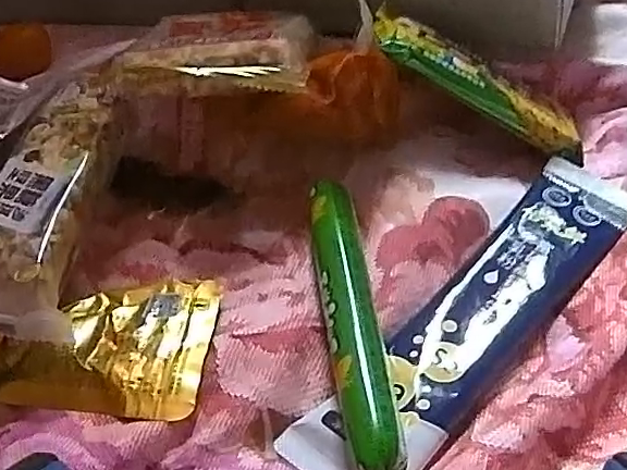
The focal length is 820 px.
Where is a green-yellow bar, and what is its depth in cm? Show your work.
Position in the image: (474, 87)
Edges: (370, 21), (580, 147)
Size in the image = √((580 - 370)² + (147 - 21)²) = 245 px
Physical size ≈ 10.8 cm
Distance from the camera = focal length · physical size / size in the image = 820 · 10.8 / 245 = 36.1 cm
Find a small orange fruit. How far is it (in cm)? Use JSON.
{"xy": [22, 49], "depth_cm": 40.5}
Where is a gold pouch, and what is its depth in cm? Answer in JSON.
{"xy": [120, 348], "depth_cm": 27.6}
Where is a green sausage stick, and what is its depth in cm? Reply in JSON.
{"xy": [354, 337], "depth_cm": 27.0}
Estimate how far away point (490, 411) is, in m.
0.272
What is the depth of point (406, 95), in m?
0.384
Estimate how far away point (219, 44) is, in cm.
31.9
